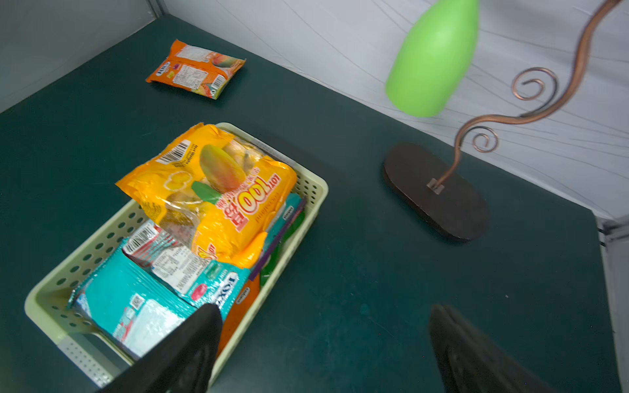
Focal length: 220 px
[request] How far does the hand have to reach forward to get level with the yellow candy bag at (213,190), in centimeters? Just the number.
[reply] 17.5
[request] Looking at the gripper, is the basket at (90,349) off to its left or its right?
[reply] left
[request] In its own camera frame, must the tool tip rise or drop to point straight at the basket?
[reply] down
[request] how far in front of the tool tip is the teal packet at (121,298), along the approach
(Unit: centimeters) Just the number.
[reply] 10.7
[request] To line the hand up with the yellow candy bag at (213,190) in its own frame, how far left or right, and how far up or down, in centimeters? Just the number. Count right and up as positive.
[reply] -13.4, -3.0
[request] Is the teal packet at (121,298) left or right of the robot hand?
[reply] left
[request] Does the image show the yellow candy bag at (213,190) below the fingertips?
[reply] no
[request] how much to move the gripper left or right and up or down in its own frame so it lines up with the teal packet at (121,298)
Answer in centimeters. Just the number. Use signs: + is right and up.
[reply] -22.8, -12.4
